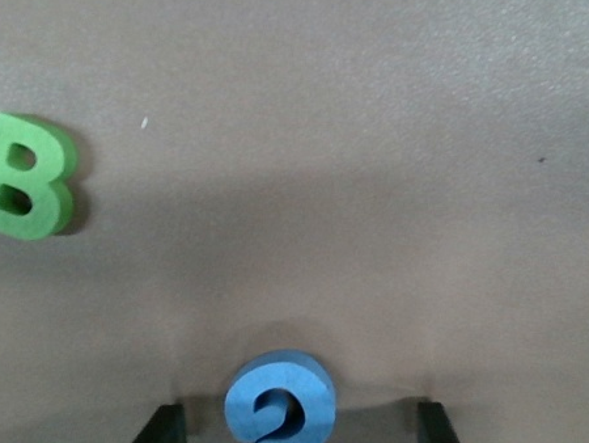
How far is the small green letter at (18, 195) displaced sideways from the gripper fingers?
Left 7.7 centimetres.

